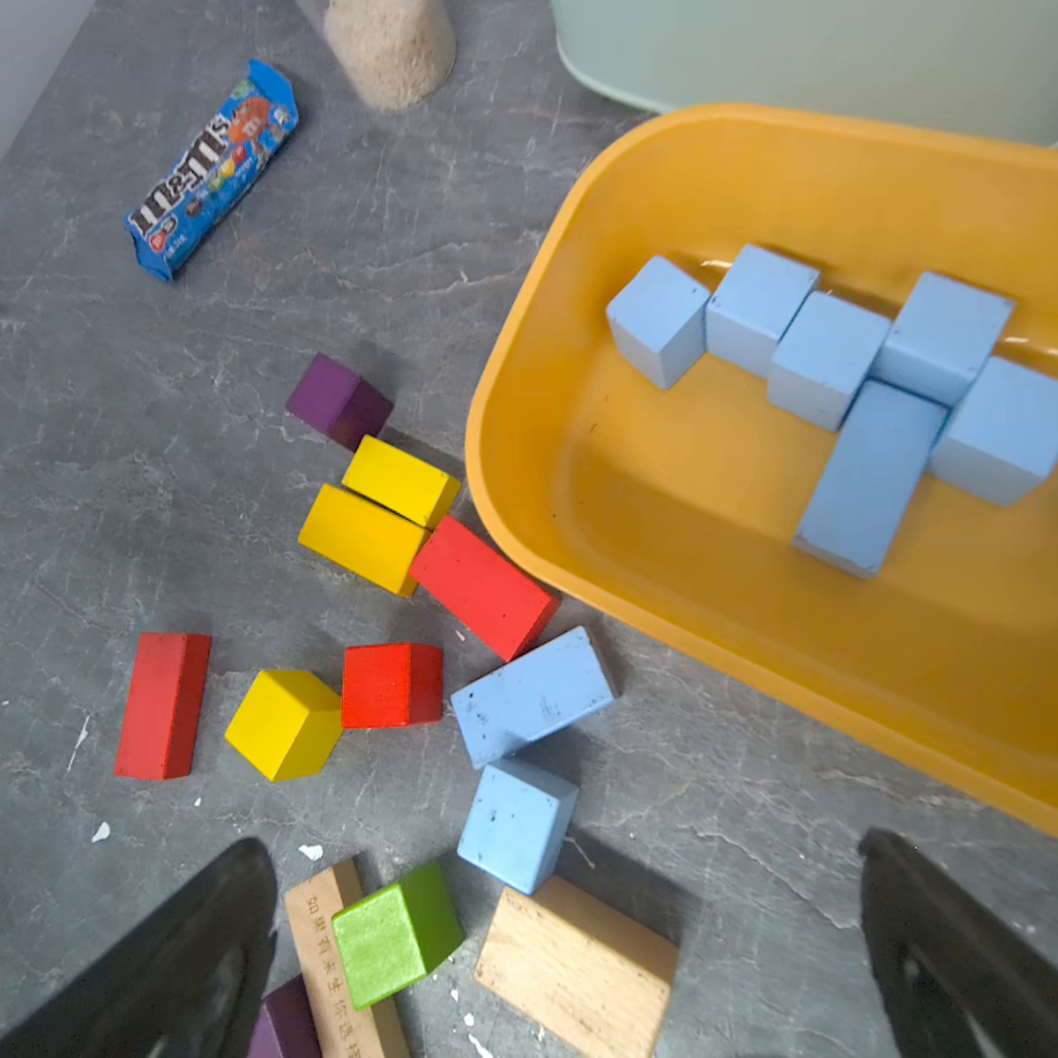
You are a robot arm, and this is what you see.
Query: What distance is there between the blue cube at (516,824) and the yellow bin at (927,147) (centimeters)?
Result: Approximately 23.8 centimeters.
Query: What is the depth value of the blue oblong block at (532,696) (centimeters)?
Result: It's roughly 22.4 centimeters from the lens.
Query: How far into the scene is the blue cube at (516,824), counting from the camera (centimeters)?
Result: The depth is 20.1 centimeters.
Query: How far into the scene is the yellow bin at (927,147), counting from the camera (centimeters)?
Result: Close to 17.8 centimeters.
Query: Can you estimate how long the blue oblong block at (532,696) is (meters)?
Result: About 0.060 meters, I think.
